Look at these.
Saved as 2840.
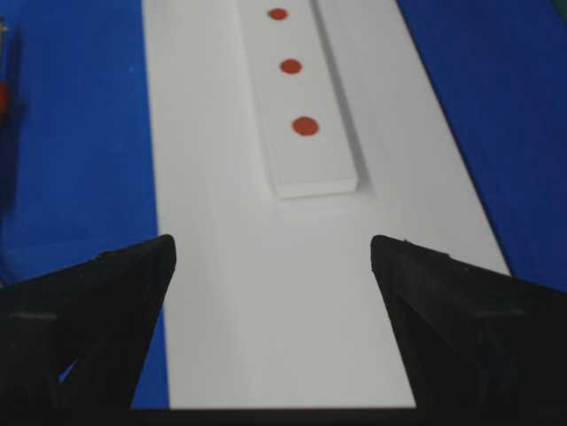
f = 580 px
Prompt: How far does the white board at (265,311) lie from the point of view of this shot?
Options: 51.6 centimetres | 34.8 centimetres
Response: 34.8 centimetres

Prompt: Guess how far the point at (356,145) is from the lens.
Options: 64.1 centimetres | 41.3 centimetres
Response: 41.3 centimetres

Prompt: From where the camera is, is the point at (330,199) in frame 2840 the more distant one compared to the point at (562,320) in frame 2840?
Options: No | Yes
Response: Yes

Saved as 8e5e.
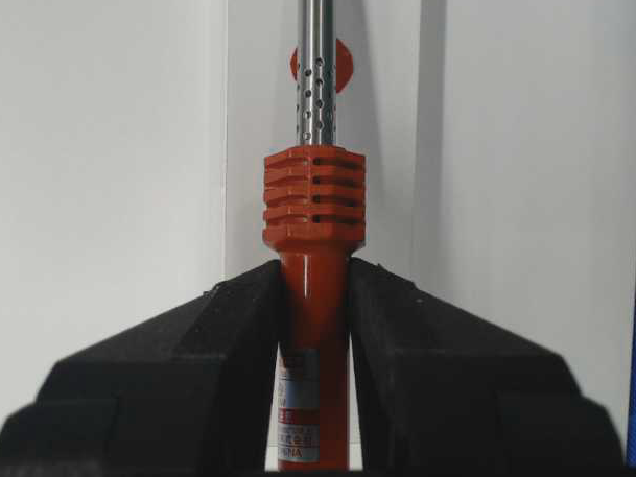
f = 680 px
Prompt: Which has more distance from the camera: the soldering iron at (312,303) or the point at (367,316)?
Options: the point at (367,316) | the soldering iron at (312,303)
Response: the soldering iron at (312,303)

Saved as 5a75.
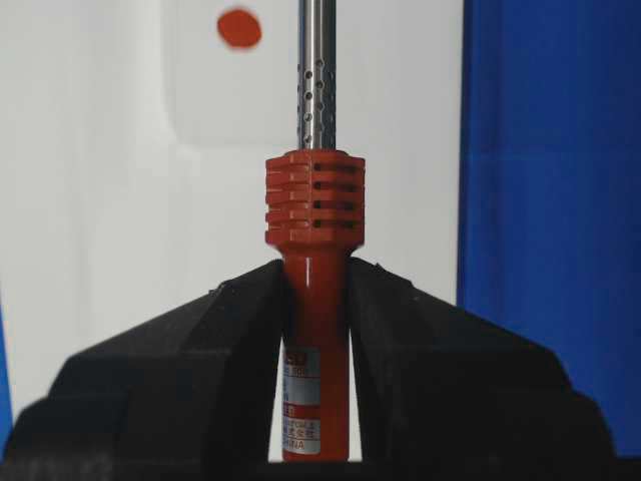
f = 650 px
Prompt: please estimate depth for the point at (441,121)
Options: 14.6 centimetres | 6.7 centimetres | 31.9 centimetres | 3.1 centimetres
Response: 31.9 centimetres

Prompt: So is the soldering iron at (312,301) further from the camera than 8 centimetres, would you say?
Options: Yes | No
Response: Yes

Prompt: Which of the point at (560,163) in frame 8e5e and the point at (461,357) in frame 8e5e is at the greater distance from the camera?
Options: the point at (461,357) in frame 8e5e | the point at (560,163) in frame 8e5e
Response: the point at (560,163) in frame 8e5e

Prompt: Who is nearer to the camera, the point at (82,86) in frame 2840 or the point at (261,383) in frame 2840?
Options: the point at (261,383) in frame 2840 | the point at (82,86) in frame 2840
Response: the point at (261,383) in frame 2840

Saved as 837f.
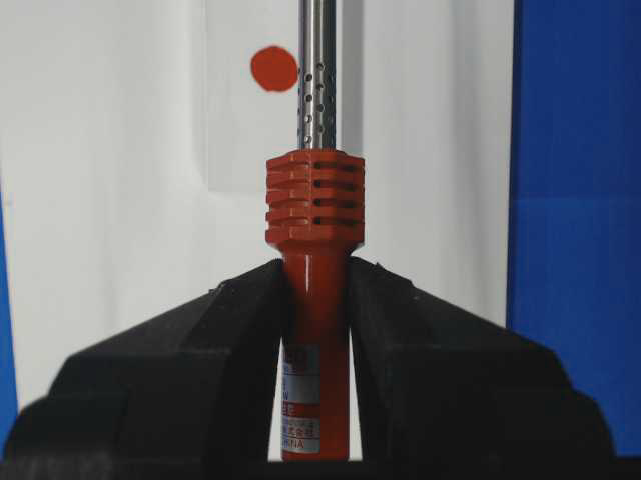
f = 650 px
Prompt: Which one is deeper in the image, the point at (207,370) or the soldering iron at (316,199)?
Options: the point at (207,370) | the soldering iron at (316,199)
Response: the soldering iron at (316,199)

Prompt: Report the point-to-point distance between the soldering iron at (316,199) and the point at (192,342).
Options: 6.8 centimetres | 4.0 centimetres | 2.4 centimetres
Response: 6.8 centimetres

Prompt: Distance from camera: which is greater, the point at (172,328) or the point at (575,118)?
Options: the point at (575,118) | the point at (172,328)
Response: the point at (575,118)

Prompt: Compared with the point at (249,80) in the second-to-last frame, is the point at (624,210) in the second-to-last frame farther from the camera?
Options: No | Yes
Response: Yes

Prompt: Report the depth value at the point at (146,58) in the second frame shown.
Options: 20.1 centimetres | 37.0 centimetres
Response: 20.1 centimetres

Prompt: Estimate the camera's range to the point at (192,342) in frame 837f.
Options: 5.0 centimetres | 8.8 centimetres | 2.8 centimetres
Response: 8.8 centimetres

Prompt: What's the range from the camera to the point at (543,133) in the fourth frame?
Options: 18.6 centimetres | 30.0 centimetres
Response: 30.0 centimetres

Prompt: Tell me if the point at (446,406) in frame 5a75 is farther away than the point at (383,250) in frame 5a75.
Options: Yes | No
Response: No

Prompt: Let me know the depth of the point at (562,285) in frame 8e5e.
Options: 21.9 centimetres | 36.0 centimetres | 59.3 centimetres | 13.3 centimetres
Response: 21.9 centimetres

